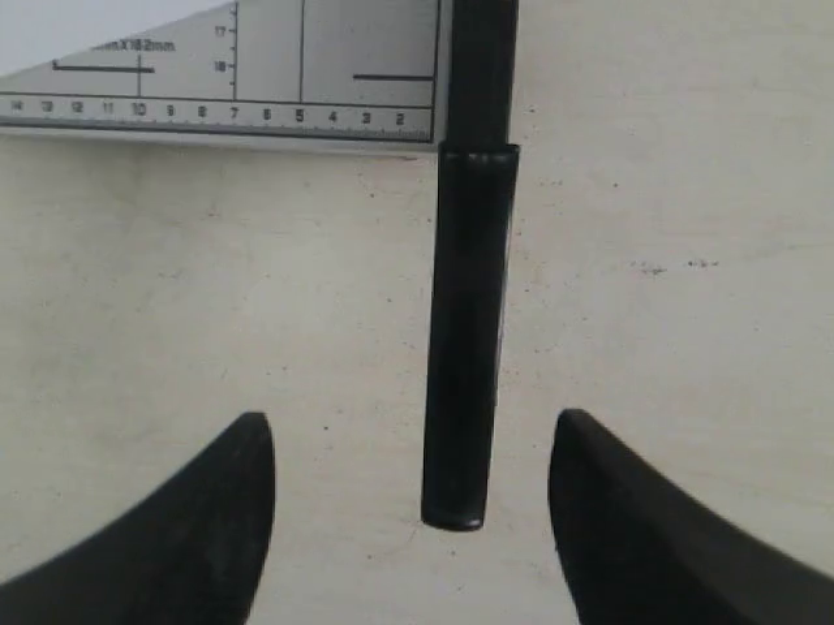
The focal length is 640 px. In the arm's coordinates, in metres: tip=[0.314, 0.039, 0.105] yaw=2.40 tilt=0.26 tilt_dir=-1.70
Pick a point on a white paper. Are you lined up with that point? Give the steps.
White paper: pixel (42, 31)
Going straight down, the gripper lands at: (433, 395)
Offset right in the image ≈ -0.125 m
Offset up in the image ≈ 0.094 m
Image right, in the arm's axes = (cos(yaw), sin(yaw)) = (cos(2.40), sin(2.40)) = (-0.737, 0.675)
Image up, in the arm's axes = (-sin(yaw), cos(yaw)) = (-0.675, -0.737)
Move = offset right * image right + offset up * image up = -0.125 * (-0.737, 0.675) + 0.094 * (-0.675, -0.737) = (0.029, -0.154) m
Target = tip + move = (0.314, 0.039) + (0.029, -0.154) = (0.343, -0.115) m
Distance to move = sqrt(0.029^2 + (-0.154)^2) = 0.157 m
Lined up (within 0.02 m)? 0.157 >= 0.02, so no
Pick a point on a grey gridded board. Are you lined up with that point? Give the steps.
Grey gridded board: pixel (348, 74)
Going straight down, the gripper lands at: (433, 395)
Offset right in the image ≈ -0.031 m
Offset up in the image ≈ 0.081 m
Image right, in the arm's axes = (cos(yaw), sin(yaw)) = (cos(2.40), sin(2.40)) = (-0.737, 0.675)
Image up, in the arm's axes = (-sin(yaw), cos(yaw)) = (-0.675, -0.737)
Move = offset right * image right + offset up * image up = -0.031 * (-0.737, 0.675) + 0.081 * (-0.675, -0.737) = (-0.032, -0.081) m
Target = tip + move = (0.314, 0.039) + (-0.032, -0.081) = (0.282, -0.042) m
Distance to move = sqrt((-0.032)^2 + (-0.081)^2) = 0.087 m
Lined up (within 0.02 m)? 0.087 >= 0.02, so no
